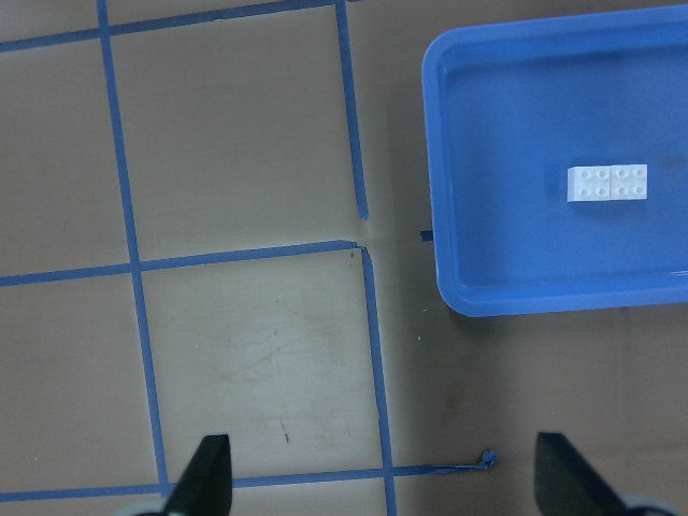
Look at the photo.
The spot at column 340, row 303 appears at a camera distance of 50.8 centimetres.
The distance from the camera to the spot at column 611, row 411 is 49.7 centimetres.
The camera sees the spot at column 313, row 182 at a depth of 50.1 centimetres.
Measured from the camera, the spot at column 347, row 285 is 50.6 centimetres away.
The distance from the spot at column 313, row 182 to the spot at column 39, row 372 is 36.0 centimetres.
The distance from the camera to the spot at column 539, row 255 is 49.0 centimetres.
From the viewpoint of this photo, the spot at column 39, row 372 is 53.6 centimetres away.
